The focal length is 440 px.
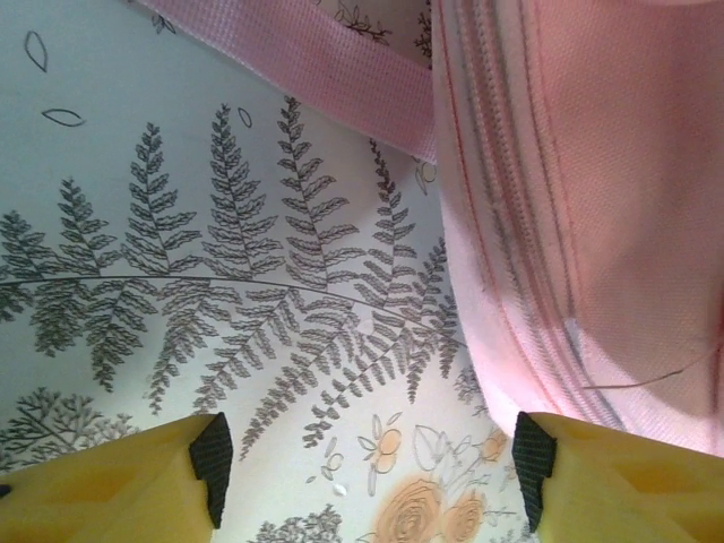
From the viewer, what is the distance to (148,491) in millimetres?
63

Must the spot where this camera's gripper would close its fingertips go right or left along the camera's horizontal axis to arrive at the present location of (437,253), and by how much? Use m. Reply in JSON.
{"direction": "right", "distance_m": 0.025}

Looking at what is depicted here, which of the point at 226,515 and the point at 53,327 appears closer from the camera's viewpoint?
the point at 53,327

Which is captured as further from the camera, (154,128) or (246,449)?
(246,449)

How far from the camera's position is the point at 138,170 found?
0.098m

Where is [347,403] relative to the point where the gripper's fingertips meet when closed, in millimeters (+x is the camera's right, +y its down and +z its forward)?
(-8, 10, 54)

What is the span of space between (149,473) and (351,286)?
0.272ft

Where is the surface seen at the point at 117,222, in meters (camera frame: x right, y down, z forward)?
(-0.055, -0.011, 0.097)

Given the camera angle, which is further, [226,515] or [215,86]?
[226,515]

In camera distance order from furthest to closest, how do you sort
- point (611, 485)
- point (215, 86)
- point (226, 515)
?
point (226, 515) → point (215, 86) → point (611, 485)

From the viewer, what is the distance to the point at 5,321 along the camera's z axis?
0.088 meters

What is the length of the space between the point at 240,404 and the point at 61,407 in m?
0.042

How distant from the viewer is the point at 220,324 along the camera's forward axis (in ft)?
0.381

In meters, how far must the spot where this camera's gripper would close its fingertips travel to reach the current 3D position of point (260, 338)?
0.047

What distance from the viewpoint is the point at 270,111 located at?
0.378 ft

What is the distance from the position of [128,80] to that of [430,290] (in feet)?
0.373

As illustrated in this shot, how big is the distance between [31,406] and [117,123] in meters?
0.063

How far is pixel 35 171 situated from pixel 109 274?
0.081ft

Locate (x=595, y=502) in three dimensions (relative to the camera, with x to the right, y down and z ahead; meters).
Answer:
(0.033, 0.033, 0.063)

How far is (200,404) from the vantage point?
0.116 m

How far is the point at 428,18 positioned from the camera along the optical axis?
0.457ft

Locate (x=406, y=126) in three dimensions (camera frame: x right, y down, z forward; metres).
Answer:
(0.013, -0.047, 0.143)

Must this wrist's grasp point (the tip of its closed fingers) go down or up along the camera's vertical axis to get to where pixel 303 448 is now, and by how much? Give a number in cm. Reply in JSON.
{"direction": "down", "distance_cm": 2.2}

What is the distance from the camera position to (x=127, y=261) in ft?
0.328

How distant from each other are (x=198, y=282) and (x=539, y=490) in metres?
0.089

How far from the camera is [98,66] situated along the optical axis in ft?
0.298

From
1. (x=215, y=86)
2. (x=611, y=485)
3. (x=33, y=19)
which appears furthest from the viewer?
(x=215, y=86)
